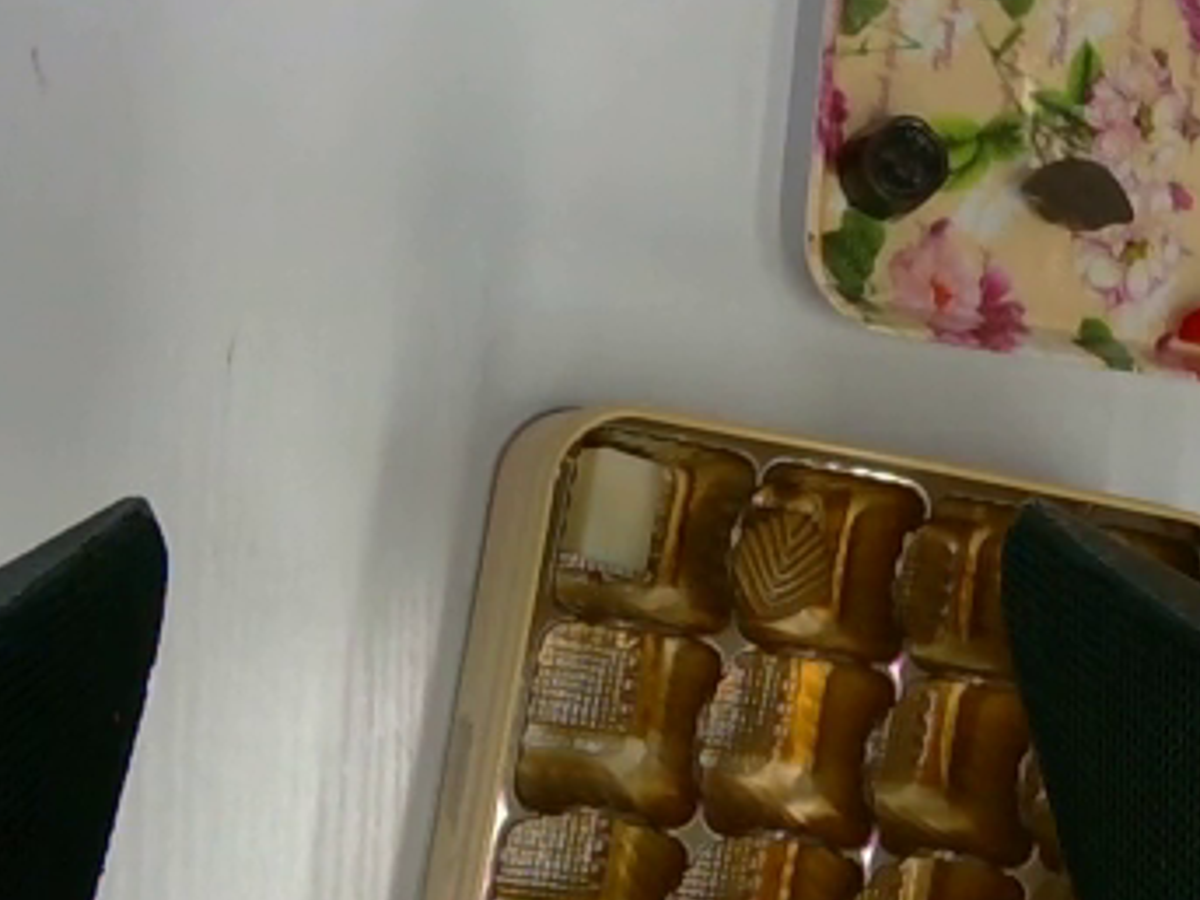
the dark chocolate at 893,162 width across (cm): 2.9
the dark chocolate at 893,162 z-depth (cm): 36.1
